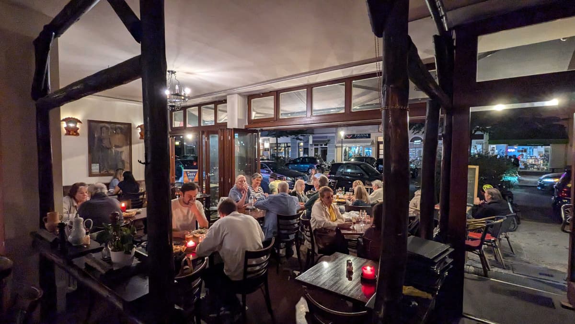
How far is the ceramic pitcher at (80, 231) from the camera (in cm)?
229.5
